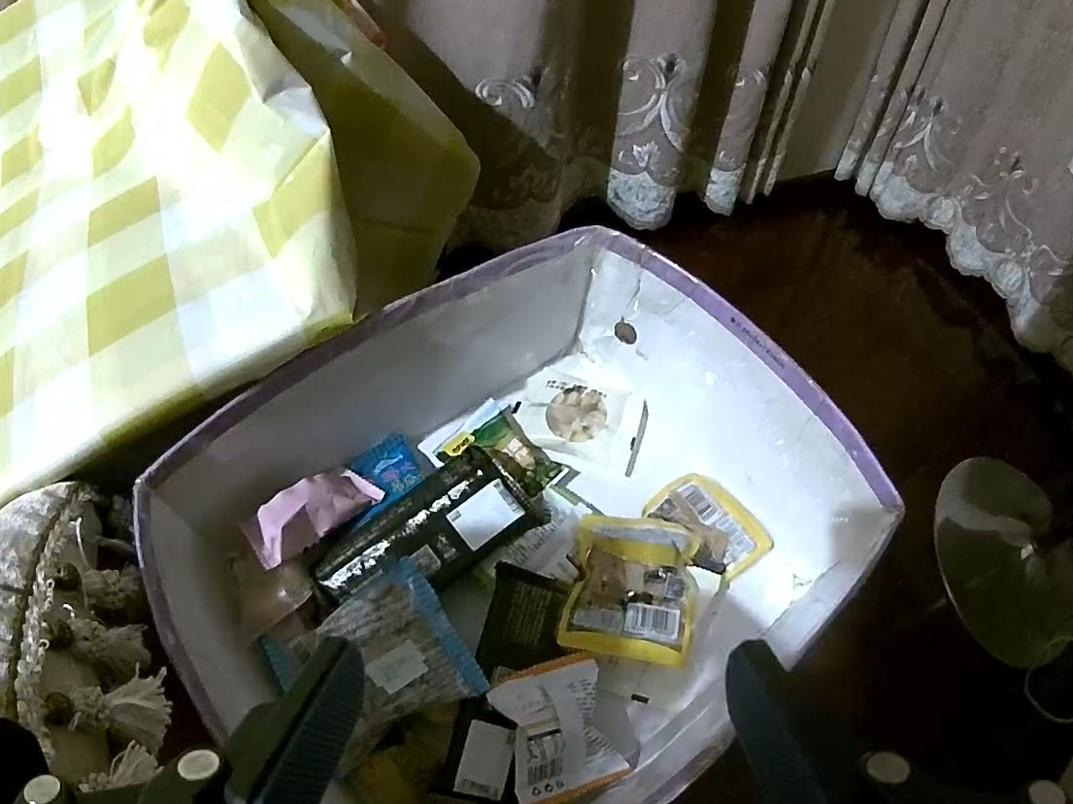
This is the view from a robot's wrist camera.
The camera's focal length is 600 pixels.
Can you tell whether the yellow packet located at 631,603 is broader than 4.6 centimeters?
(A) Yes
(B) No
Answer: (A) Yes
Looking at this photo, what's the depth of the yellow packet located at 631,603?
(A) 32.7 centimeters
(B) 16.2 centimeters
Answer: (A) 32.7 centimeters
